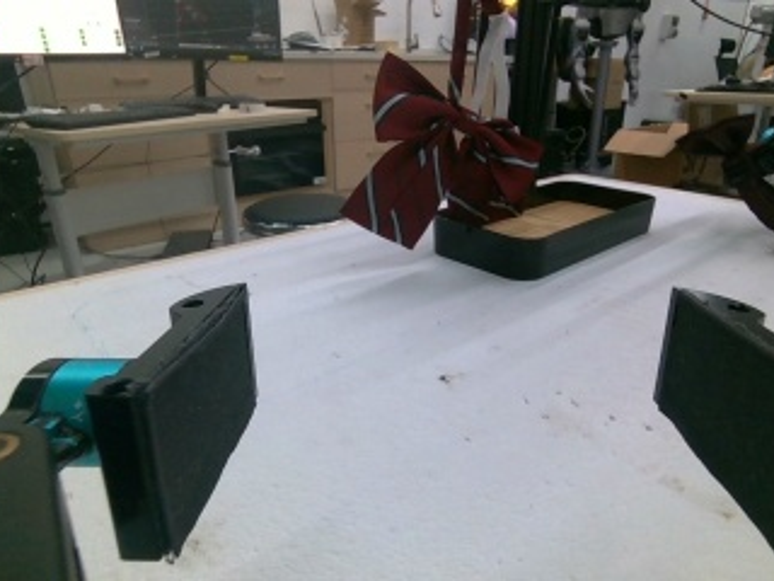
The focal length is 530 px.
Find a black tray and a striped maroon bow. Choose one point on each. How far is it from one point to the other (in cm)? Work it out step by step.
Black tray: at (523, 260), depth ≈ 35.4 cm
Striped maroon bow: at (477, 175), depth ≈ 36.3 cm
Offset in the image plane ≈ 6.6 cm
Depth offset = 36.3 - 35.4 = 0.9 cm
Distance = sqrt(offset in the image plane^2 + depth offset^2) = sqrt(6.6^2 + 0.9^2) = 6.7 cm
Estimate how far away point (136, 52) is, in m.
1.588
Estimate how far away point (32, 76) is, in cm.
204.5
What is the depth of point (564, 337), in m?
0.285
